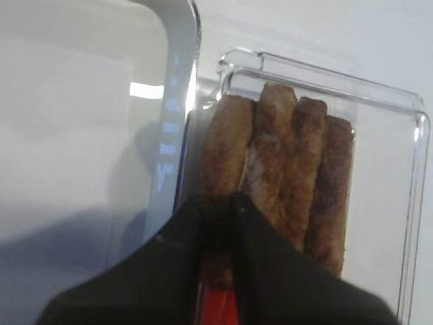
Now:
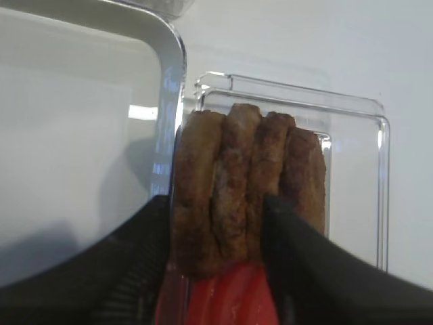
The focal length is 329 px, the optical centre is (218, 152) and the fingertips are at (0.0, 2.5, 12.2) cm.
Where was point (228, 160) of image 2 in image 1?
[264, 149]
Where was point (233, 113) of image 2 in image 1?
[266, 93]
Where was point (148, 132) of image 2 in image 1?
[152, 115]
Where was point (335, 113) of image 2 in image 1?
[366, 104]
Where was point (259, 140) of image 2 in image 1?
[295, 127]
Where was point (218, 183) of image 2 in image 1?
[251, 175]
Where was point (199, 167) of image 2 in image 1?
[232, 159]
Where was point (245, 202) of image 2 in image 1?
[278, 200]
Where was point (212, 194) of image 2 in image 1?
[241, 188]
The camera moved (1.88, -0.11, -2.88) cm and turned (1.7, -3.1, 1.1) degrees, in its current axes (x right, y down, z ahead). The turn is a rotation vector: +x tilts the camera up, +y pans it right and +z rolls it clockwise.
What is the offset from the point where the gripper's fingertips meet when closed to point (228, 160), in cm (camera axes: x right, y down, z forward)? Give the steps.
Match in image 1: (264, 149)
Lens distortion: small
Corrected for the turn = (264, 149) rotated by (-1.7, 3.1, -1.1) degrees = (282, 158)
Parallax in x = 282 - 228 = 54 px
Pixels from centre = 282 - 218 = 64 px
Depth = (focal length × move right - pixels from centre × move ahead) / parallax = (329 × 1.88 - 64 × (-2.88)) / 54 = (618.52 - (-184.32)) / 54 = 802.84 / 54 = 14.9 cm
Right of the camera = (x - centre x) × depth / focal length = (228 - 218) × 14.9 / 329 = 0.5 cm
Down from the camera = (y - centre y) × depth / focal length = (160 - 152) × 14.9 / 329 = 0.4 cm
Offset = (right, down, depth) - fingertips = (0.5, 0.4, 14.9) - (0.0, 2.5, 12.2) = (0.5, -2.1, 2.7) cm
Would the fingertips close on that exact spot? no
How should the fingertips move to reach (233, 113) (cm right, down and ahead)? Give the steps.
Match in image 1: (266, 93)
Lens distortion: small
Corrected for the turn = (266, 93) rotated by (-1.7, 3.1, -1.1) degrees = (283, 101)
Parallax in x = 283 - 233 = 50 px
Pixels from centre = 283 - 218 = 65 px
Depth = (focal length × move right - pixels from centre × move ahead) / parallax = (329 × 1.88 - 65 × (-2.88)) / 50 = (618.52 - (-187.2)) / 50 = 805.72 / 50 = 16.1 cm
Right of the camera = (x - centre x) × depth / focal length = (233 - 218) × 16.1 / 329 = 0.7 cm
Down from the camera = (y - centre y) × depth / focal length = (113 - 152) × 16.1 / 329 = -1.9 cm
Offset = (right, down, depth) - fingertips = (0.7, -1.9, 16.1) - (0.0, 2.5, 12.2) = (0.7, -4.4, 3.9) cm
Would the fingertips close on that exact spot? no
